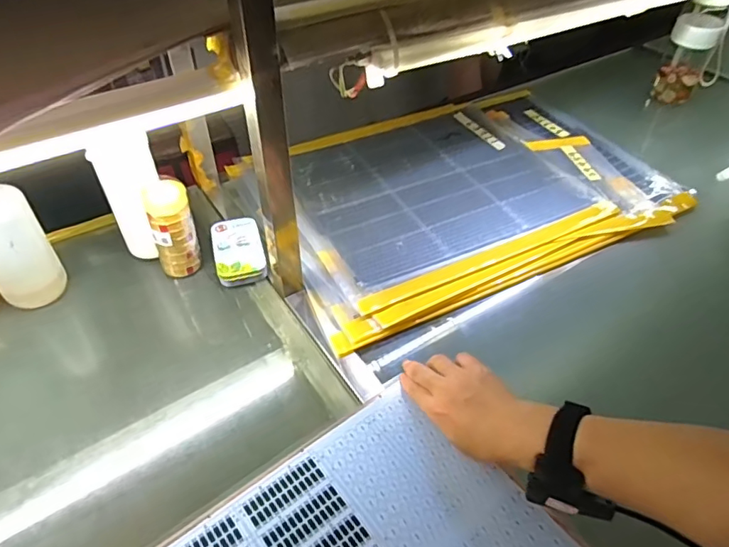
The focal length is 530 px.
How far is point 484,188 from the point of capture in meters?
0.827

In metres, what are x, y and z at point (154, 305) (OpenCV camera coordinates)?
(-0.267, 0.040, 0.671)

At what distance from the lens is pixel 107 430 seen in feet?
1.755

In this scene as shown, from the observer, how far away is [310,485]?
0.493 metres

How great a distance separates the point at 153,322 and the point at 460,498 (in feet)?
1.348

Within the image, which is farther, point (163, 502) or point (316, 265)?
point (316, 265)

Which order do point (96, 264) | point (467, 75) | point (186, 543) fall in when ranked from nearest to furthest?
1. point (186, 543)
2. point (96, 264)
3. point (467, 75)

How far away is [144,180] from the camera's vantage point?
2.136 ft

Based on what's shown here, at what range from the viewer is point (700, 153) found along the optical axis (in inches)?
44.99

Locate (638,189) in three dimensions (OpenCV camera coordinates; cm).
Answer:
(43.4, -13.3, 83.6)

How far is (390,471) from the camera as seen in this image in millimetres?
504

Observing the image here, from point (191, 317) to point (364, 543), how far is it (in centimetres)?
33.4

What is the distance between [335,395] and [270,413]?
0.070 m

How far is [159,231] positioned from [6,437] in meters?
0.264

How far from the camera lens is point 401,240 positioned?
72.7 cm

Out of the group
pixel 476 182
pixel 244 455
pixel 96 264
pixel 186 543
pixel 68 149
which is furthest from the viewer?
pixel 476 182

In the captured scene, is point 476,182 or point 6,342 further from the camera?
point 476,182

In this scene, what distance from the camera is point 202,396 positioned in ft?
1.849

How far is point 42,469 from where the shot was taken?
0.502m

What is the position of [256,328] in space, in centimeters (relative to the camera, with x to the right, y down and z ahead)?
(-12.8, 6.6, 62.8)

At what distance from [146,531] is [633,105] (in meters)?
1.196

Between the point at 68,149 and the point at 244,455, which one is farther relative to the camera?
the point at 68,149

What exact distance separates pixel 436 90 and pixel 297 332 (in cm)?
138.9
